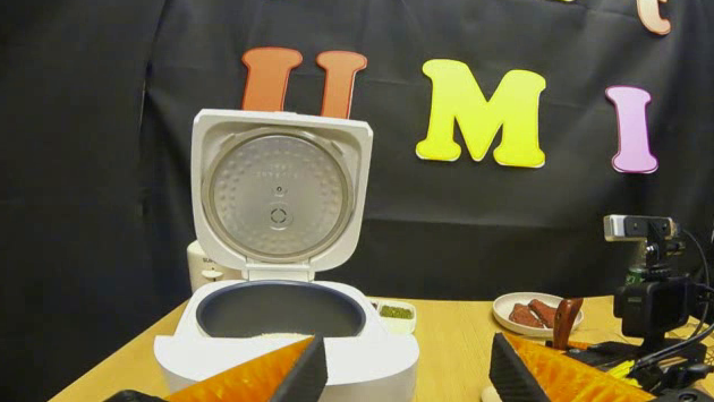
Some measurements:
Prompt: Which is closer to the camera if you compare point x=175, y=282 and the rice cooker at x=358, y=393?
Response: the rice cooker at x=358, y=393

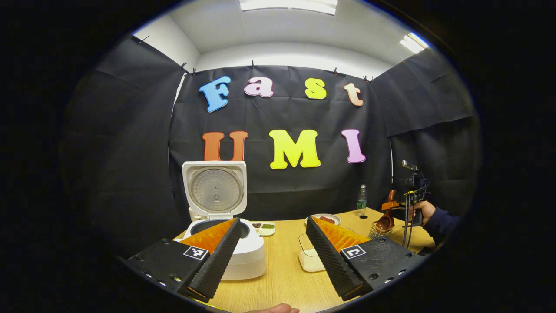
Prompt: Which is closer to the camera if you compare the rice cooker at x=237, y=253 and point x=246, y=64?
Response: the rice cooker at x=237, y=253

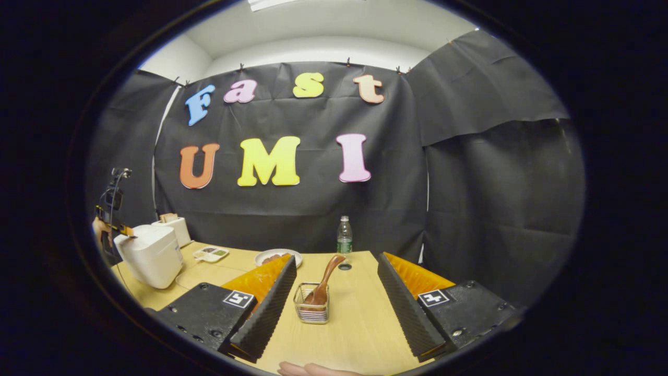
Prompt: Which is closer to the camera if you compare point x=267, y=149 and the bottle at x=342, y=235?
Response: the bottle at x=342, y=235

